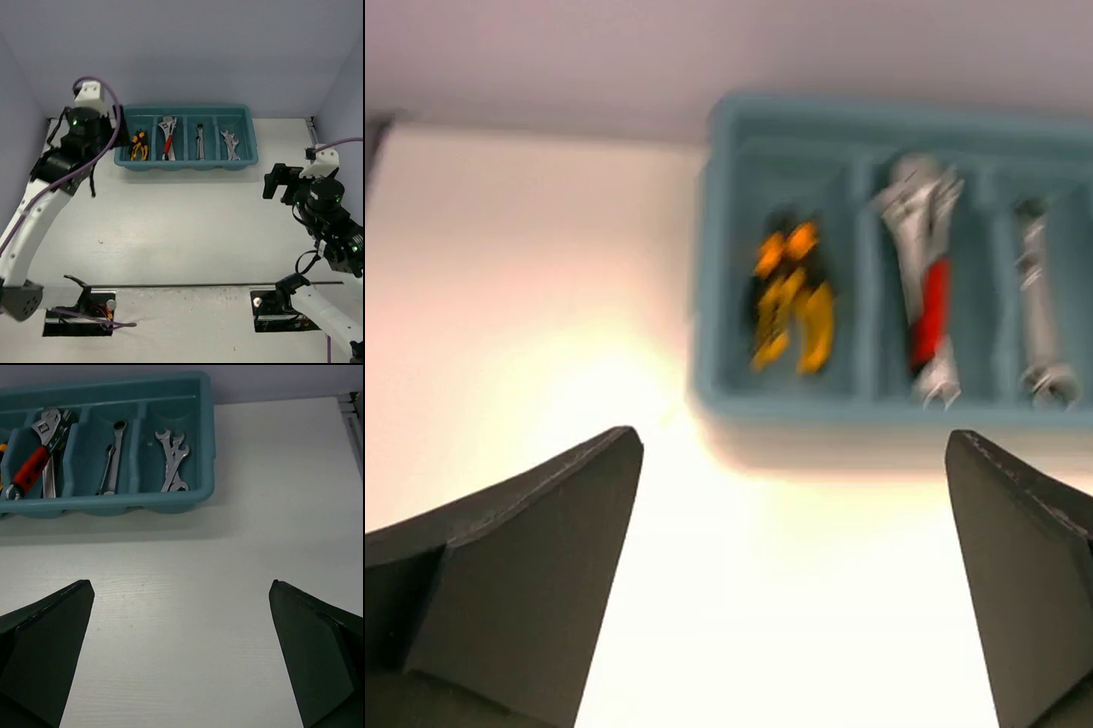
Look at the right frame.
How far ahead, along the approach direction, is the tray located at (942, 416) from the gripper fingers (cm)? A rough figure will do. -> 17 centimeters.
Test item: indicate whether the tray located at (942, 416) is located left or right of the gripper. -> Right.
